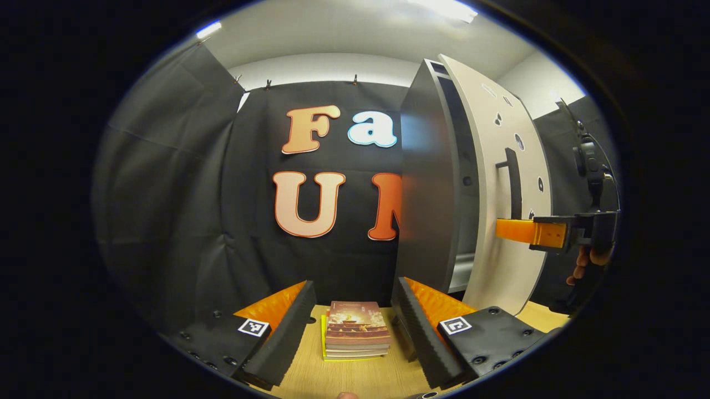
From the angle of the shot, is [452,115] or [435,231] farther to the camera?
[452,115]

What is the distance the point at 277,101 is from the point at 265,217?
718 millimetres

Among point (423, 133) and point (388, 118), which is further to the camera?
point (388, 118)

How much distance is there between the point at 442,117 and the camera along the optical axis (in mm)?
293

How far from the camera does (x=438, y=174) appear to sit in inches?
13.01

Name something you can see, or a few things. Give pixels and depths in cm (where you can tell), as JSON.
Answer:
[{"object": "table", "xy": [344, 377]}, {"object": "cabinet", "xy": [427, 188], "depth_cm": 39.0}]

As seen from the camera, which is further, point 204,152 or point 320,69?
point 320,69

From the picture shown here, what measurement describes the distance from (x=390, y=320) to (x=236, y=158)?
3.515 ft

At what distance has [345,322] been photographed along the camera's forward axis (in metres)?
0.411

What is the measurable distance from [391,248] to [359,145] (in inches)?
21.35

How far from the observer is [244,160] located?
722 millimetres

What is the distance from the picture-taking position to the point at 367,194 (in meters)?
0.737

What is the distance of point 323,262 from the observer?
0.717 meters

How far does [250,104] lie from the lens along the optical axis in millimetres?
754

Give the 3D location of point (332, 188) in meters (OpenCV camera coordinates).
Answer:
(-0.087, -0.067, 0.739)

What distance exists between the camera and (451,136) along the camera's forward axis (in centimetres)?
27.7

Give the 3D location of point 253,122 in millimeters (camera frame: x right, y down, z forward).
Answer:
(-527, -482, 746)

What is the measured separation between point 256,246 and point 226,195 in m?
0.307
